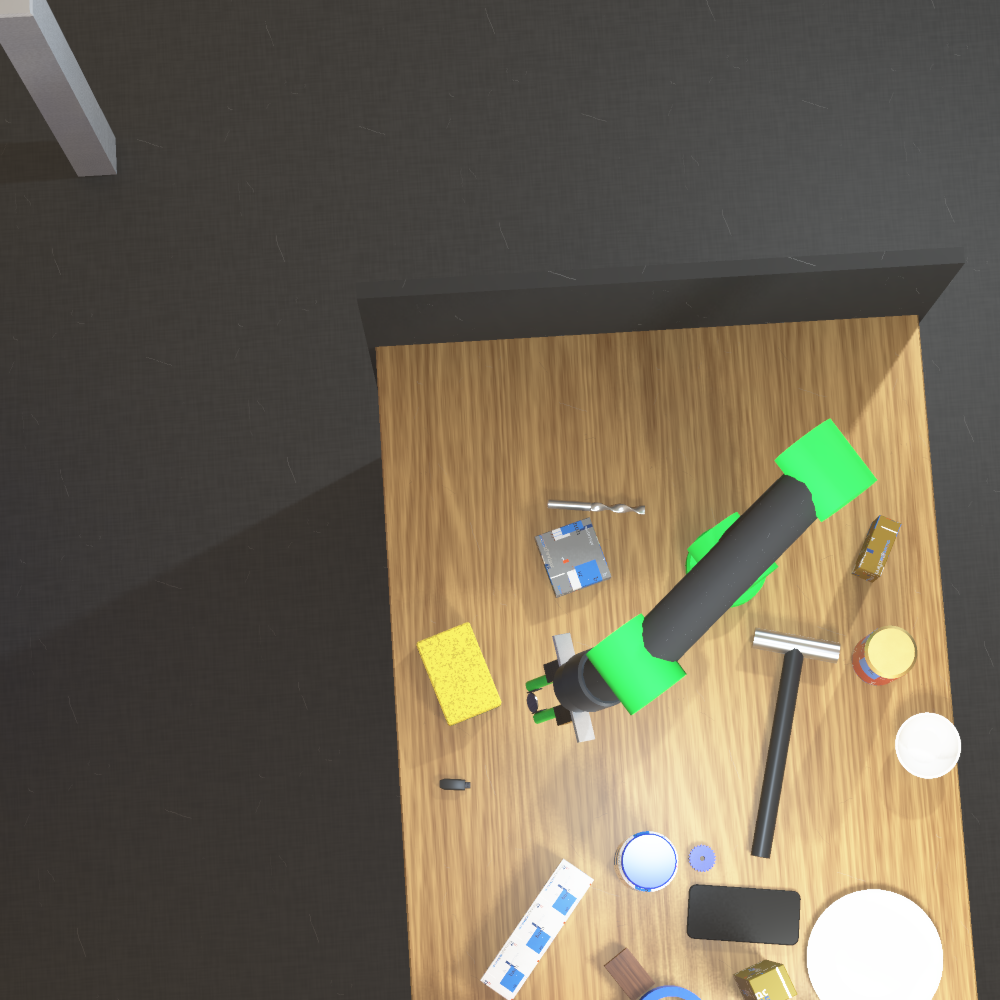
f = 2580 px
### Could you tell me how far apart the jar at column 646, row 861 and the point at column 696, row 593 really are?
Options: 0.8 meters | 0.4 meters
0.4 meters

### Range to the sponge at column 458, row 674?
Options: 15.6 meters | 5.5 meters | 9.3 meters | 3.3 meters
3.3 meters

### In this picture, how far from the camera is the hammer at column 783, row 721?
Options: 1.9 meters | 3.3 meters
3.3 meters

### Does the camera see the point at column 104, row 217 at a greater distance than the jar at column 646, row 861?
Options: No | Yes
Yes

### Tell me the distance between the camera and the box at column 876, row 548.
Options: 0.9 meters | 3.3 meters | 1.7 meters
3.3 meters

### At what distance from the camera does the point at column 628, row 326 appear?
Options: 3.3 meters | 11.4 meters | 1.8 meters | 6.2 meters
3.3 meters

### Tell me how far into the scene the point at column 761, row 942 sits, measured from the camera.
Options: 6.7 meters | 3.3 meters
3.3 meters

